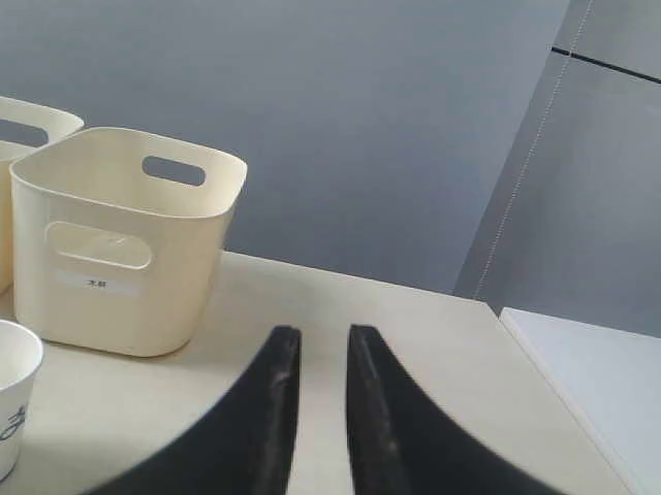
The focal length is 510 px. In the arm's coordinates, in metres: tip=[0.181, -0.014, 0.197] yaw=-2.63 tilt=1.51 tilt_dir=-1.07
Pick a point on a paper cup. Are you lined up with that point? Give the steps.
Paper cup: at (22, 350)
Spot straight below the gripper: below the picture
Gap right in the picture ≈ -0.159 m
Gap up in the picture ≈ 0.171 m
Picture right, in the arm's axes = (cos(yaw), sin(yaw)) = (cos(-2.63), sin(-2.63)) = (-0.872, -0.490)
Picture up, in the arm's axes = (-sin(yaw), cos(yaw)) = (0.490, -0.872)
Move = gap right × picture right + gap up × picture up = -0.159 × (-0.872, -0.490) + 0.171 × (0.490, -0.872) = (0.222, -0.071) m
New position = tip + move = (0.181, -0.014) + (0.222, -0.071) = (0.403, -0.085) m
Distance to move = √(0.222² + (-0.071)²) = 0.233 m
Lined up (within 0.02 m)? 0.233 ≥ 0.02, so no
